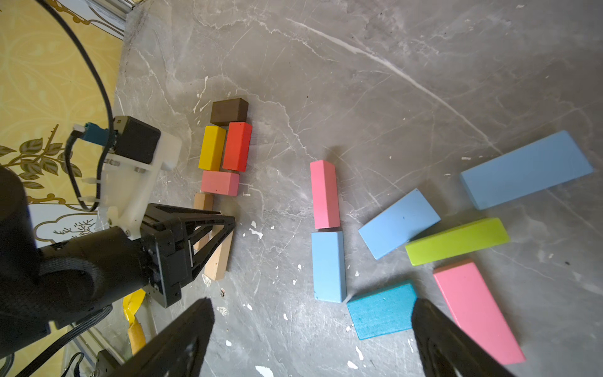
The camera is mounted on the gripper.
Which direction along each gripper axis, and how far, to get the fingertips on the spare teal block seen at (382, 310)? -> 61 millimeters right, then 74 millimeters down, then 54 millimeters forward.
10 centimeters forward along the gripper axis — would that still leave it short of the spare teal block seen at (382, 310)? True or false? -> False.
